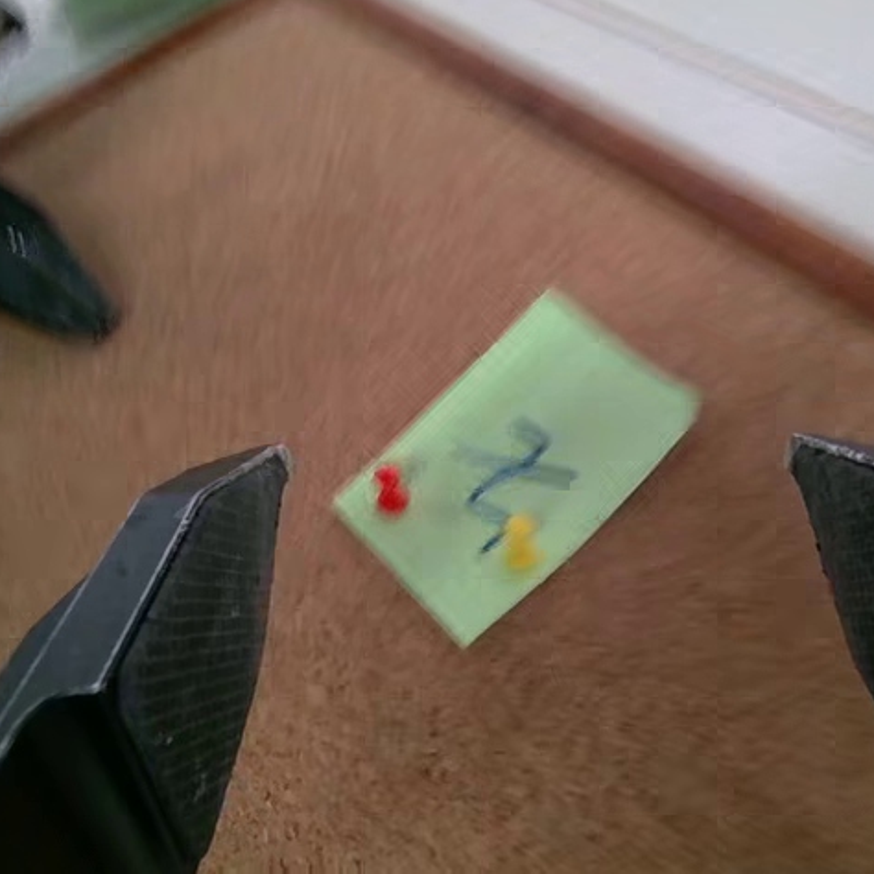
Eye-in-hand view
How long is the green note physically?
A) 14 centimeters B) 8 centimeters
B
